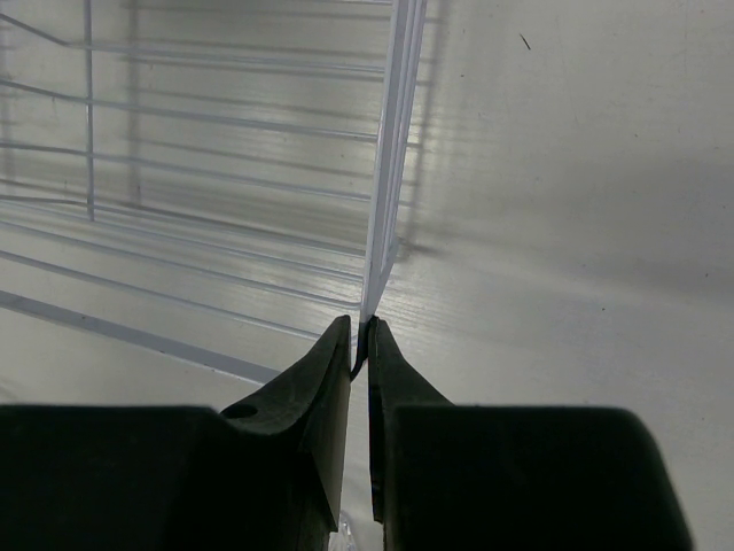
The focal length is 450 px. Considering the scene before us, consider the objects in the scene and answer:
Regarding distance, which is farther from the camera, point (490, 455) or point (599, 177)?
point (599, 177)

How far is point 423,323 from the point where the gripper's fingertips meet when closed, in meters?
0.111

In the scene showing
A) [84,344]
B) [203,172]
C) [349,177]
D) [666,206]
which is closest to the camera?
[666,206]

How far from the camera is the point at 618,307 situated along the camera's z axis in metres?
0.223

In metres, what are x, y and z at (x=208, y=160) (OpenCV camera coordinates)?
(-0.103, -0.069, 0.274)

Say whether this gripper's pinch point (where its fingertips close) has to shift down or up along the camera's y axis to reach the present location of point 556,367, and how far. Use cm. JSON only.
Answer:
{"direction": "down", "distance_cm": 3.2}

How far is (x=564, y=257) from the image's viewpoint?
22.6 centimetres

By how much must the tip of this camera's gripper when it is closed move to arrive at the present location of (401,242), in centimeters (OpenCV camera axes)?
(1.9, -3.5, 10.0)

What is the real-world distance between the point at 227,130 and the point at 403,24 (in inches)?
4.60

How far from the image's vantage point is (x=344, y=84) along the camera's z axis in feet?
0.788

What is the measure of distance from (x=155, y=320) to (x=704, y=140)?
33.4 cm

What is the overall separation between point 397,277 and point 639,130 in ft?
0.451

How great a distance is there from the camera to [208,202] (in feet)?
0.920

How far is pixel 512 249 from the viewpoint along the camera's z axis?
0.233 metres

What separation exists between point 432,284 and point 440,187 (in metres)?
0.052

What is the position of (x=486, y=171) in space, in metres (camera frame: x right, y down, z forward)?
(0.056, -0.052, 0.228)

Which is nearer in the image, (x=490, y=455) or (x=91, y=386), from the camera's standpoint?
(x=490, y=455)

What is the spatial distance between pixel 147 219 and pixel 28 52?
13.7 centimetres

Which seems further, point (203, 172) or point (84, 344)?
point (84, 344)

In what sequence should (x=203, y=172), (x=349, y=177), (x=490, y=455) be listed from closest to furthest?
1. (x=490, y=455)
2. (x=349, y=177)
3. (x=203, y=172)

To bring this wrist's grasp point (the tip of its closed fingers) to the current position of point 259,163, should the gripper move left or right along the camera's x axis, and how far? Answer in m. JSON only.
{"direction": "left", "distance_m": 0.063}

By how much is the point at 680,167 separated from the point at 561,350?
103mm

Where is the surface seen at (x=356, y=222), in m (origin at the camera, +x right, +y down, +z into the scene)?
(-0.011, -0.029, 0.254)

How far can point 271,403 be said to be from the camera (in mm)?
80

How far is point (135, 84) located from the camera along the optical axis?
278 mm

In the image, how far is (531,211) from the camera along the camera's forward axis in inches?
8.90

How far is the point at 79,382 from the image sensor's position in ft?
1.144
